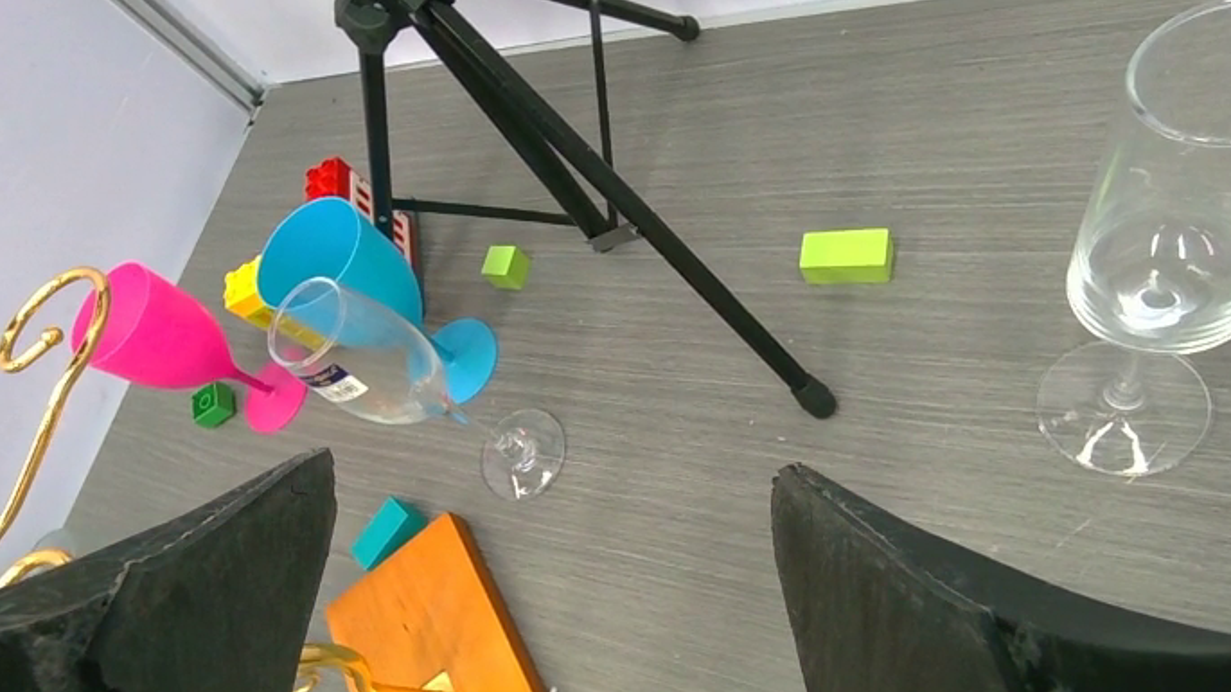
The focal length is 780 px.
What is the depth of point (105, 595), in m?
0.080
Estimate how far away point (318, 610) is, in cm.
58.2
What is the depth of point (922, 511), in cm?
41.6
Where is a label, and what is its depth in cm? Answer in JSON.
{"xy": [336, 385], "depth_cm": 38.2}
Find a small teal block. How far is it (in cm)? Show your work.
Position in the image: (396, 523)
Endpoints: (358, 560), (411, 507)
Span in pixels = √((411 − 358)² + (560 − 507)²) = 75 px
Physical span ≈ 5.4 cm
Distance from the camera = focal length × physical span / span in pixels = 780 × 5.4 / 75 = 56.2 cm
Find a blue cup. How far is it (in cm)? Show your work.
Position in the image: (326, 241)
Endpoints: (265, 248), (408, 265)
Span in pixels = √((408 − 265)² + (265 − 248)²) = 144 px
Physical span ≈ 9.5 cm
Distance from the camera = focal length × physical span / span in pixels = 780 × 9.5 / 144 = 51.5 cm
